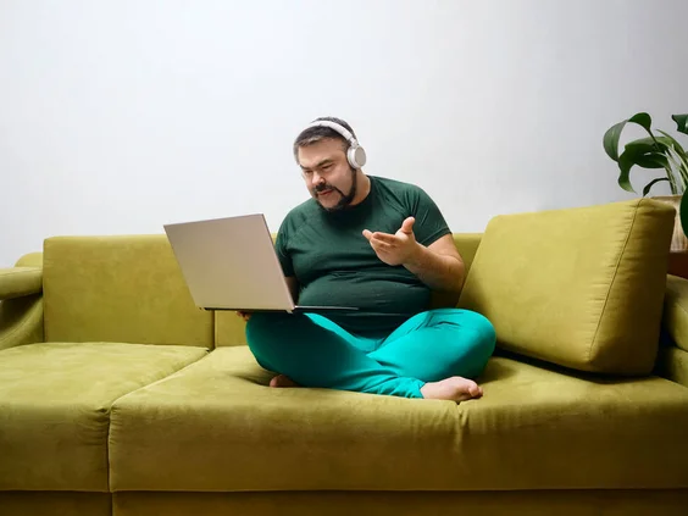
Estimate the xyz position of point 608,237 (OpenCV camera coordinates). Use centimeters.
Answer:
(54, -4, 114)

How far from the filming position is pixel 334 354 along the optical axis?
44.9 inches

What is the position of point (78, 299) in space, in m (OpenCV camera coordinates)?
(-0.82, 0.13, 1.75)

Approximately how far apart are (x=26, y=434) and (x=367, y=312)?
0.77 meters

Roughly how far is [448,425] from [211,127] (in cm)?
141

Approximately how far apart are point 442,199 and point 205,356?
953 millimetres

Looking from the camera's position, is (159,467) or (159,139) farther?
(159,139)

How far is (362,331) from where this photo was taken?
143 centimetres

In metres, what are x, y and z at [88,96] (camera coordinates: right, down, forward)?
(-0.92, -0.58, 2.04)

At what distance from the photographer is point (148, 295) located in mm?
1742

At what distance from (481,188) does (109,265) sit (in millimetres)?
1250

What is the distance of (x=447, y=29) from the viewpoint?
76.4 inches

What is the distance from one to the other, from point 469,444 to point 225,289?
55 centimetres

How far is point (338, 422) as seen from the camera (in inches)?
40.7

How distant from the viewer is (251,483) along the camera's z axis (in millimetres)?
1051

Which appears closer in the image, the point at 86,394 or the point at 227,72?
the point at 86,394

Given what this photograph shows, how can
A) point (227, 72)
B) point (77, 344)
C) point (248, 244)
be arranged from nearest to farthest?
point (248, 244), point (77, 344), point (227, 72)

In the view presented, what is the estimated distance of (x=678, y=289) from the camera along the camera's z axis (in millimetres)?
1213

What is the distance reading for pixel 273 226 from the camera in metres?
1.99

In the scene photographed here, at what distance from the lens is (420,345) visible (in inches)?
47.9

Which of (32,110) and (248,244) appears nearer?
(248,244)

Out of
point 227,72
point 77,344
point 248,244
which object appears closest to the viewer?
point 248,244

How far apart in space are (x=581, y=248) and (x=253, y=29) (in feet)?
4.55
